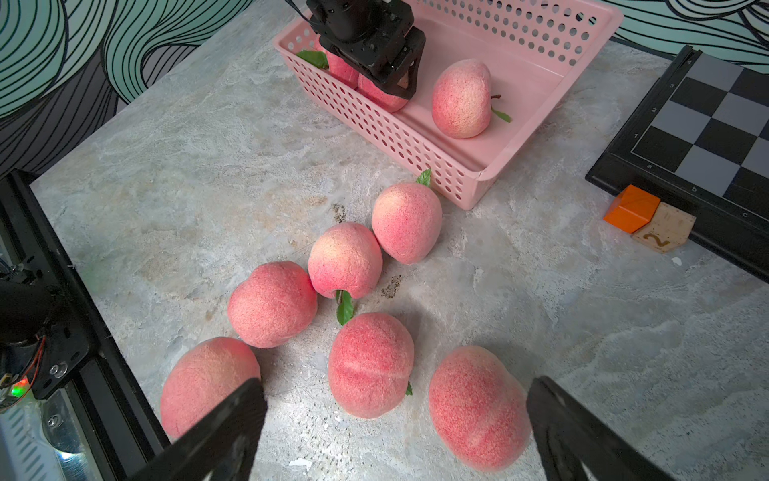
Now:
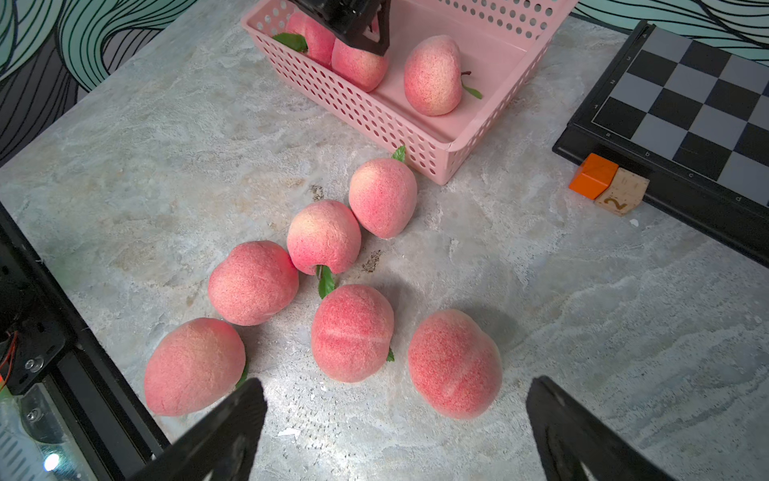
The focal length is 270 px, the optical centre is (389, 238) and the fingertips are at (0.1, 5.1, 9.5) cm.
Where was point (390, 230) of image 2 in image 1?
[413, 256]
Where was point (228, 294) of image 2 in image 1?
[247, 316]
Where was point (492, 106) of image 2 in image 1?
[525, 134]
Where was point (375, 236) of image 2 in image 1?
[397, 261]
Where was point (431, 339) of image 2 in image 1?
[456, 381]
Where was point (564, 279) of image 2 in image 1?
[598, 319]
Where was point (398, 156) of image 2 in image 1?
[423, 180]
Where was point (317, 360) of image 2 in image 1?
[333, 391]
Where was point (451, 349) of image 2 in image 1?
[477, 395]
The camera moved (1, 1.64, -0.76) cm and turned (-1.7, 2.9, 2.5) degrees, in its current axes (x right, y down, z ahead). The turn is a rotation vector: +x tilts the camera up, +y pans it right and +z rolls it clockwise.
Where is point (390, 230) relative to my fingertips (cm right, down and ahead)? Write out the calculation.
In image 1: (413, 256)
Lens distortion: small, but non-square pixels can throw off triangulation
Depth by eye ~ 28.1 cm
Right of the camera = (x - centre x) * depth / focal length = (390 - 389) * 28.1 / 270 = 0.1 cm
Down from the camera = (y - centre y) * depth / focal length = (230 - 238) * 28.1 / 270 = -0.8 cm
Offset = (right, down, depth) - fingertips = (0.1, -0.8, 28.1) - (0.1, 5.1, 9.5) = (0.0, -5.9, 18.6) cm
Between the fingers? no
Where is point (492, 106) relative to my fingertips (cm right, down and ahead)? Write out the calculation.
In image 1: (525, 134)
Lens distortion: small, but non-square pixels can throw off triangulation
Depth by eye ~ 26.0 cm
Right of the camera ~ 9.9 cm
Down from the camera ~ -11.9 cm
Offset = (right, down, depth) - fingertips = (9.9, -11.9, 26.0) - (0.1, 5.1, 9.5) = (9.8, -17.0, 16.5) cm
Between the fingers? no
